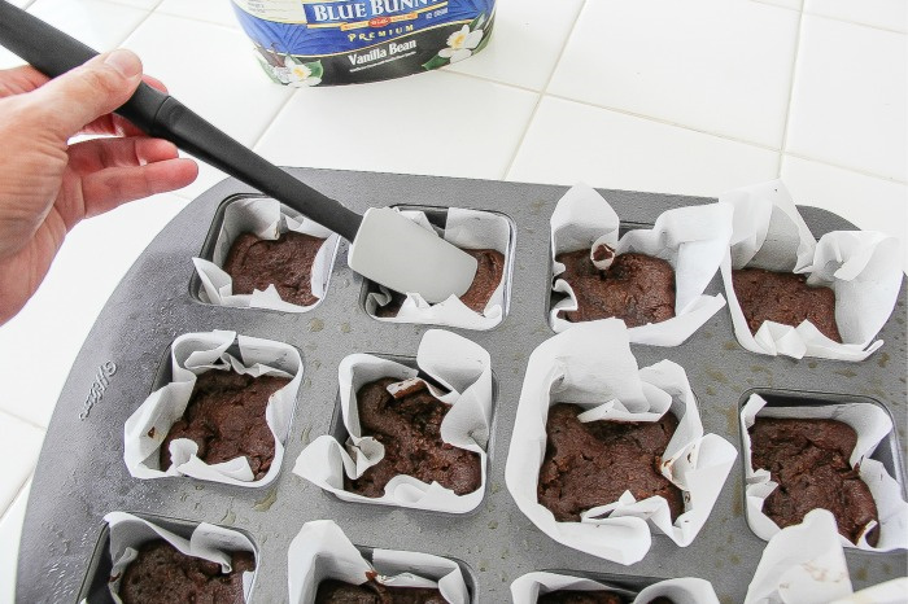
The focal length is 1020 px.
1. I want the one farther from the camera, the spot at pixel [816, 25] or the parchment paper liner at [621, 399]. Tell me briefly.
Looks like the spot at pixel [816, 25].
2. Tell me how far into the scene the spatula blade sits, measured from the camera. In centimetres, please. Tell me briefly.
45.5 cm.
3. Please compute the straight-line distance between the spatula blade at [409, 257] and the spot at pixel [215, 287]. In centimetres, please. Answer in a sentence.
My estimate is 9.0 cm.
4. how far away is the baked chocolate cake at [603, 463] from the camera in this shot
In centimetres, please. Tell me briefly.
Roughly 41.7 cm from the viewpoint.
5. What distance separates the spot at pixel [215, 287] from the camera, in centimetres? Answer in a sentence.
I'd estimate 46.5 cm.
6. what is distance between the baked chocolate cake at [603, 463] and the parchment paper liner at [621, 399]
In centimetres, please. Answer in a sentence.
It's about 2.7 cm.
